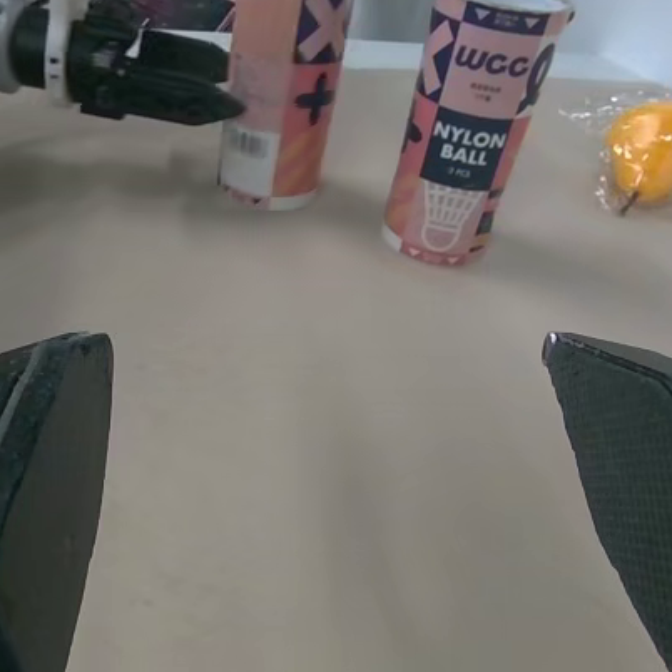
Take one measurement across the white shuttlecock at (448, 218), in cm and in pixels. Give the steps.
Actual size ≈ 3.6 cm
Opposite edges: (443, 251), (454, 190)
Apparent size = sqrt((454 - 443)^2 + (251 - 190)^2) = 62 px
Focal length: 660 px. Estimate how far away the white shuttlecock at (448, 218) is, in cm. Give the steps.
Distance from the camera = focal length * actual size / apparent size = 660 * 3.6 / 62 = 38.3 cm
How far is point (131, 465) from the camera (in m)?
0.244
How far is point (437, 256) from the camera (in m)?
0.379
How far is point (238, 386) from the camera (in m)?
0.283
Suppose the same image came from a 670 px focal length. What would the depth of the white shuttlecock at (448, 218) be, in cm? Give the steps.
Distance from the camera = focal length * actual size / apparent size = 670 * 3.6 / 62 = 38.9 cm
